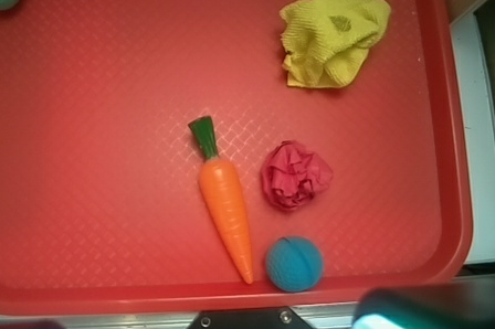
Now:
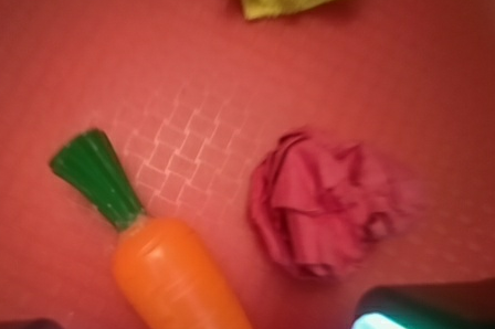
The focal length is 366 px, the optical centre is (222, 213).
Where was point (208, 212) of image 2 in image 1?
[243, 166]
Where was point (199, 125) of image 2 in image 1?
[250, 127]
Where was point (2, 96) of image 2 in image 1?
[168, 88]
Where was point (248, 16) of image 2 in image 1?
[288, 83]
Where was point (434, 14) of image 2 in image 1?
[383, 106]
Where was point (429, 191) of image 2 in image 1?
[348, 189]
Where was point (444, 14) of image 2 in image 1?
[388, 107]
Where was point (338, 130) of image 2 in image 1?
[313, 148]
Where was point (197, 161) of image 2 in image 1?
[245, 143]
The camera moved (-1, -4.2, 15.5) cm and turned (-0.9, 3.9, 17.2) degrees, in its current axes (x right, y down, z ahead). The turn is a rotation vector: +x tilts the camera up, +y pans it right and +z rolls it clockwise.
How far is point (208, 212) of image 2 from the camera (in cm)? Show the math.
In image 1: (243, 166)
Lens distortion: small
Without the rotation = (243, 166) rotated by (0.9, -3.9, -17.2) degrees = (203, 160)
Parallax in y = 160 - 212 = -52 px
Pixels from centre = 160 - 213 = -53 px
Depth = (focal length * move down - pixels from centre * move ahead) / parallax = (366 * (-4.2) - (-53) * 15.5) / (-52) = (-1537.2 - (-821.5)) / (-52) = -715.7 / (-52) = 13.8 cm
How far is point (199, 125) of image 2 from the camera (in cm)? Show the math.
In image 1: (250, 127)
Lens distortion: small
Without the rotation = (250, 127) rotated by (0.9, -3.9, -17.2) degrees = (198, 120)
Parallax in y = 120 - 125 = -5 px, too small to triangulate
Estimated depth ≈ 13.3 cm
